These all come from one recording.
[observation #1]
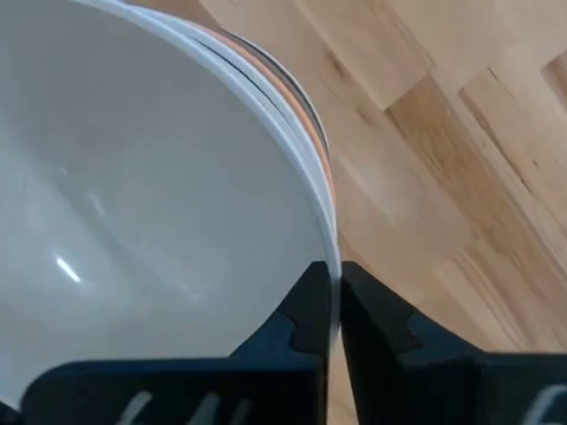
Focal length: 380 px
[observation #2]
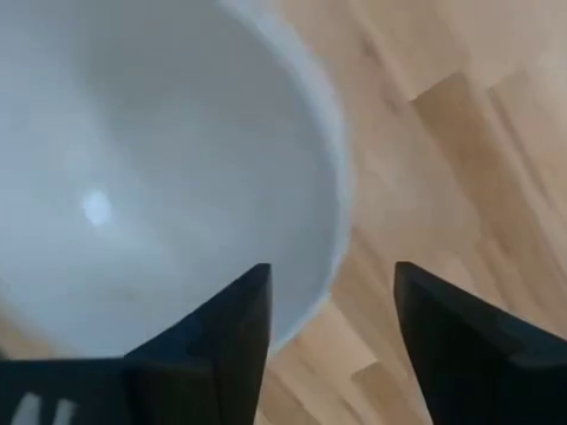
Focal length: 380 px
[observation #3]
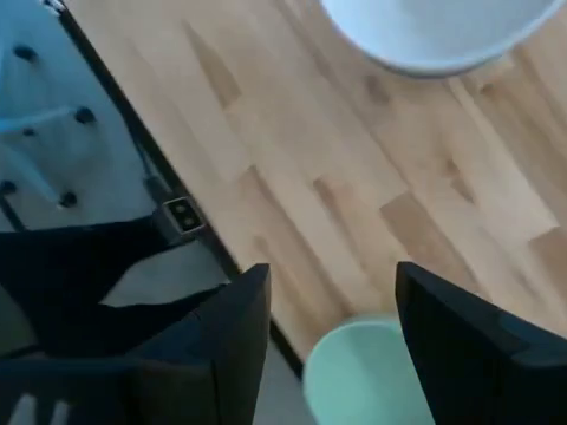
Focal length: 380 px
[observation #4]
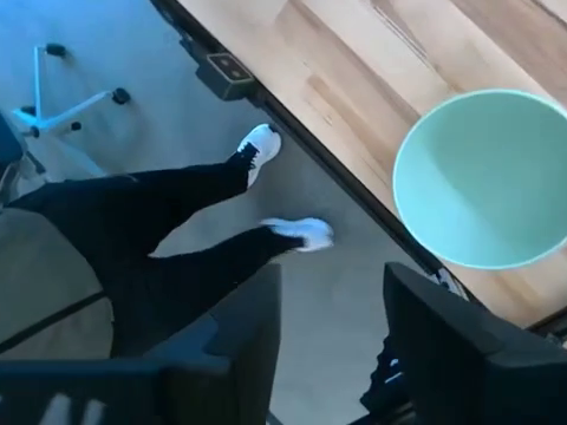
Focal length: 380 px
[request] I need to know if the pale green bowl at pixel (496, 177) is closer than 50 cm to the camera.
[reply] Yes.
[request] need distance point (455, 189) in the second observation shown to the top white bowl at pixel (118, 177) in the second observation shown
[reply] Around 22.1 cm.
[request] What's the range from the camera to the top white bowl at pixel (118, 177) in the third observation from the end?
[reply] 17.7 cm, roughly.
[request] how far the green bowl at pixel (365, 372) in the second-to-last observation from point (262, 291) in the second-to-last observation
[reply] Just about 39.3 cm.
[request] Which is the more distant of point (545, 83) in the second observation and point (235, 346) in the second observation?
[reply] Probably point (545, 83) in the second observation.
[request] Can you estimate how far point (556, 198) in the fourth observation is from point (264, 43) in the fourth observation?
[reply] I get 33.0 cm.
